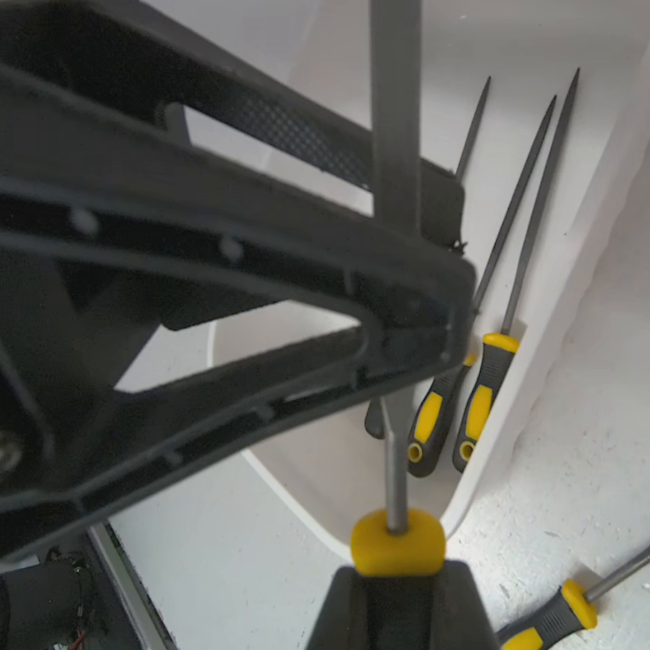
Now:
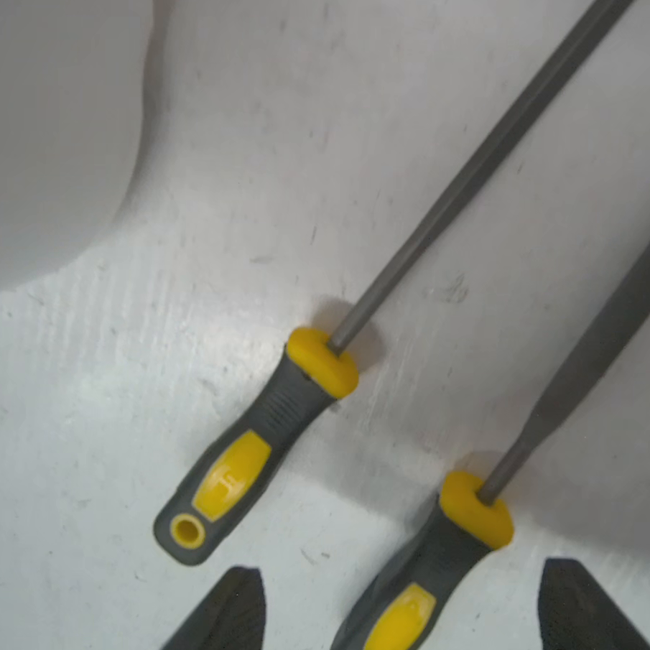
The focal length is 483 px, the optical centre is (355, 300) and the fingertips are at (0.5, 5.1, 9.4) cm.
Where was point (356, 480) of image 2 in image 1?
out of view
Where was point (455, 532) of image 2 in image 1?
out of view
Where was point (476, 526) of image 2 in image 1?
out of view
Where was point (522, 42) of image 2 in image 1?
out of view
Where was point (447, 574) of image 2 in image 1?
out of view
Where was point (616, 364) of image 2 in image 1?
out of view
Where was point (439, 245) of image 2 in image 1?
out of view
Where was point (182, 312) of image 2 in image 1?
[500, 545]
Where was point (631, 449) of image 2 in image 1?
out of view
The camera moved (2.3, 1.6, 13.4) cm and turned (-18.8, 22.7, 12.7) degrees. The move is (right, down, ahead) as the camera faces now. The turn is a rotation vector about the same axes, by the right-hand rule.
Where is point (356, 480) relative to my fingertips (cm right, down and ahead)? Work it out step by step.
Same point in image 1: out of view, so can't triangulate
Estimated depth: about 11.0 cm
Right of the camera: about 0.0 cm
Down from the camera: about 3.8 cm
Offset = (right, down, depth) - fingertips = (0.0, 3.8, 11.0) - (0.5, 5.1, 9.4) = (-0.5, -1.3, 1.6) cm
If I closed now, would that point be between the fingertips? no
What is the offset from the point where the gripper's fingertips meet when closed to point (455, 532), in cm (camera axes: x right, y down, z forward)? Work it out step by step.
Same point in image 1: out of view, so can't triangulate
Estimated depth: about 9.8 cm
Right of the camera: about 2.0 cm
Down from the camera: about 4.4 cm
Offset = (right, down, depth) - fingertips = (2.0, 4.4, 9.8) - (0.5, 5.1, 9.4) = (1.5, -0.7, 0.4) cm
If I closed now, would that point be between the fingertips? maybe
